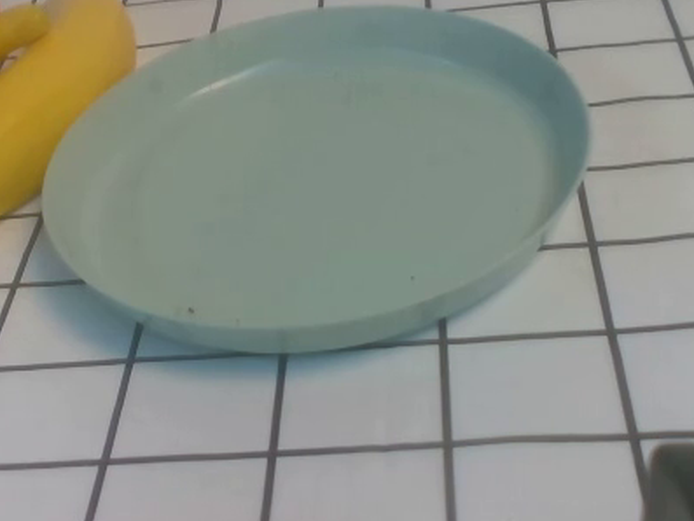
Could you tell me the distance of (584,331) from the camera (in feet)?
1.023

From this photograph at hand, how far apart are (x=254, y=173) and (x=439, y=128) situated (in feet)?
0.231

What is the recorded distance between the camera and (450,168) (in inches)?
14.66

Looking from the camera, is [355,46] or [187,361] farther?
[355,46]

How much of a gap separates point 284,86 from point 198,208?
80 millimetres

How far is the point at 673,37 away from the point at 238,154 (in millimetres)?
181

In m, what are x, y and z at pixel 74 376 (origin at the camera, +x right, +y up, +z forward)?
(-0.084, -0.036, 0.319)

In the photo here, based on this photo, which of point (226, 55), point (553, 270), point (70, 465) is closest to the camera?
point (70, 465)

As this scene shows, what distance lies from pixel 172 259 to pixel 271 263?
3.5cm

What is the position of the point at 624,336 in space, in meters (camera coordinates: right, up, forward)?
(0.081, -0.022, 0.309)

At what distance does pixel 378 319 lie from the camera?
30.3 cm

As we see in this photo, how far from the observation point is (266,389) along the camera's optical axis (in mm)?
307

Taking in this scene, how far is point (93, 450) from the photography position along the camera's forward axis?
295 mm

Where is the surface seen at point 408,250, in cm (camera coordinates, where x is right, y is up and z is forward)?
(2.0, 0.3, 34.2)

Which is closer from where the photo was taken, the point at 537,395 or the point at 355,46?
the point at 537,395

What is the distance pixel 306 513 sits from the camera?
27.1cm

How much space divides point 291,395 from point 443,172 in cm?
11.0

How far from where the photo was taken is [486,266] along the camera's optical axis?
31.2cm

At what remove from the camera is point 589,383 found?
296mm

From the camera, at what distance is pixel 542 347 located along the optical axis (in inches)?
12.14

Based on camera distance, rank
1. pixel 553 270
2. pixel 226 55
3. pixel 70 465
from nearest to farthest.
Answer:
pixel 70 465
pixel 553 270
pixel 226 55

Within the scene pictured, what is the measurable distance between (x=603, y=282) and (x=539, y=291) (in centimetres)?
2.0
